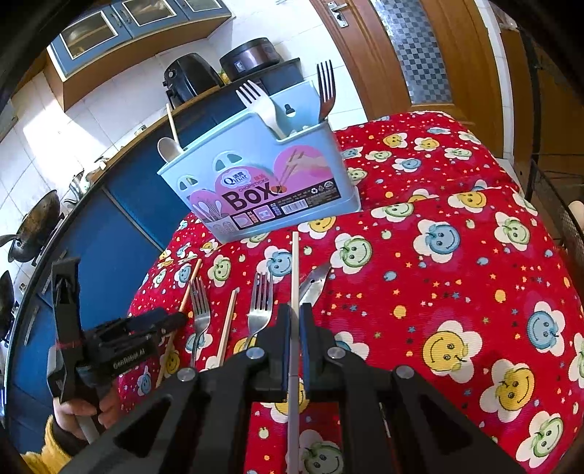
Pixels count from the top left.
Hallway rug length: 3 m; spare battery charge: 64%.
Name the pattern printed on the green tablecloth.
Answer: The tablecloth is red, with smiling flowers.
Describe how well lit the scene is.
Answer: Brightly and clearly lit.
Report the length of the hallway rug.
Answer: The hallway rug is 3 m long.
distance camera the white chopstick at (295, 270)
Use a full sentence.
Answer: The white chopstick at (295, 270) has a depth from the camera of 154 millimeters.
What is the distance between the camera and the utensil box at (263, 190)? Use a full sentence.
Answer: The distance between the lens and the utensil box at (263, 190) is 210 millimeters.
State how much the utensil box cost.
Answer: Can't tell from the photo.
